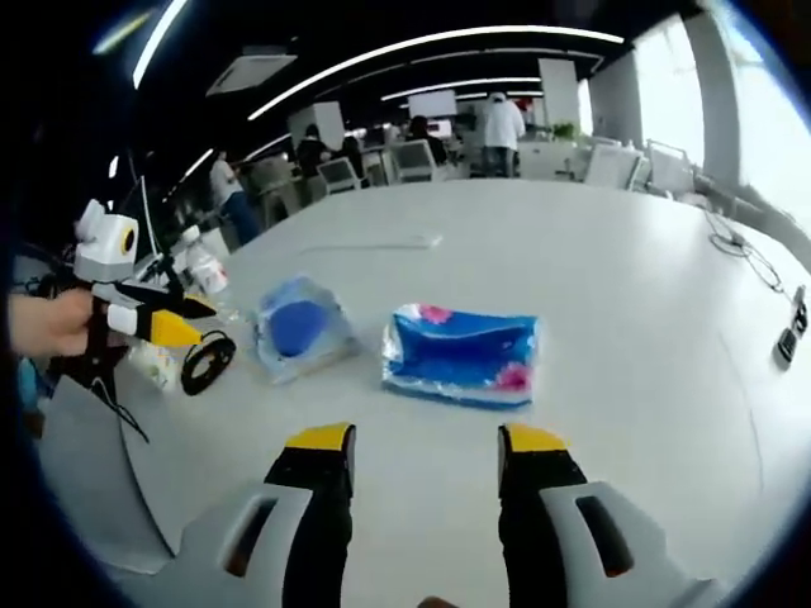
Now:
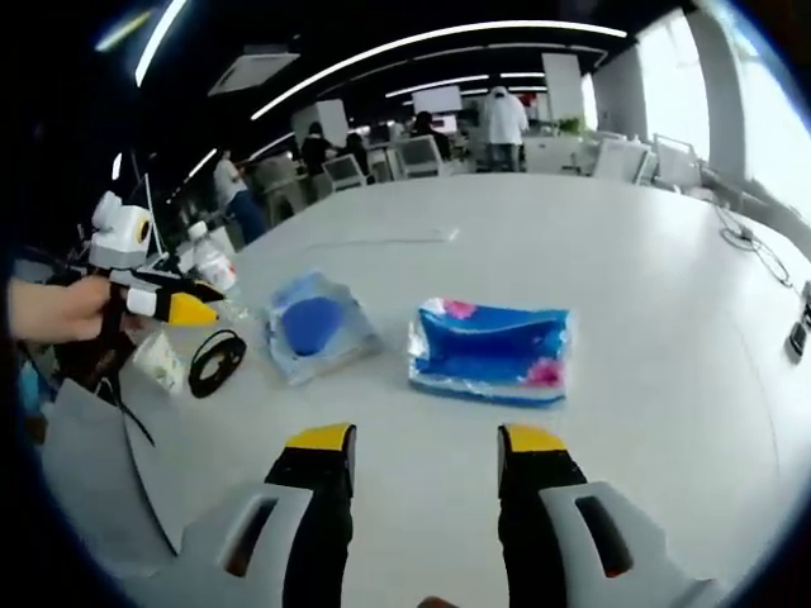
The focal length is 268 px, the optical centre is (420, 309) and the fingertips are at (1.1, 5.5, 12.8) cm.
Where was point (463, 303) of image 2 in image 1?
[439, 309]
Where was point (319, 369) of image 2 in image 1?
[303, 369]
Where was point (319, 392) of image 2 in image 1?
[303, 391]
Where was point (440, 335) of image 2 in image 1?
[414, 339]
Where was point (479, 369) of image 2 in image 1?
[450, 372]
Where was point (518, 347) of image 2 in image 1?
[488, 352]
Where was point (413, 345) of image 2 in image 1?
[387, 348]
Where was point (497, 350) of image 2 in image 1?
[468, 354]
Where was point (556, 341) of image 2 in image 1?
[525, 346]
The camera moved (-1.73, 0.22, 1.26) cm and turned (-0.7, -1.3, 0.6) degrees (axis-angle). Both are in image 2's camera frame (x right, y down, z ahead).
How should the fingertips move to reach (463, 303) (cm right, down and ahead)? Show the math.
Same point in image 1: (439, 309)
Lens distortion: small
Corrected for the turn = (439, 309) rotated by (0.7, 1.3, -0.6) degrees = (445, 305)
Shift in x = 445 − 463 = -18 px
Pixels from centre = 445 − 420 = 25 px
Depth = (focal length × move right − pixels from centre × move ahead) ÷ shift = (268 × (-1.73) − 25 × 1.26) ÷ (-18) = (-463.64 − 31.5) ÷ (-18) = -495.14 ÷ (-18) = 27.5 cm
Right of the camera = (x − centre x) × depth ÷ focal length = (463 − 420) × 27.5 ÷ 268 = 4.4 cm
Down from the camera = (y − centre y) × depth ÷ focal length = (303 − 309) × 27.5 ÷ 268 = -0.6 cm
Offset = (right, down, depth) − fingertips = (4.4, -0.6, 27.5) − (1.1, 5.5, 12.8) = (3.3, -6.1, 14.7) cm
Would closing now pinch that exact spot? no
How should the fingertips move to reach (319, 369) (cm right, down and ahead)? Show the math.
Same point in image 1: (303, 369)
Lens distortion: small
Corrected for the turn = (303, 369) rotated by (0.7, 1.3, -0.6) degrees = (311, 366)
Shift in x = 311 − 319 = -8 px, too small to triangulate
Estimated depth ≈ 25.1 cm
Right of the camera ≈ -10.1 cm
Down from the camera ≈ 6.1 cm
Offset = (right, down, depth) − fingertips = (-10.1, 6.1, 25.1) − (1.1, 5.5, 12.8) = (-11.2, 0.6, 12.3) cm
Would closing now pinch that exact spot? no
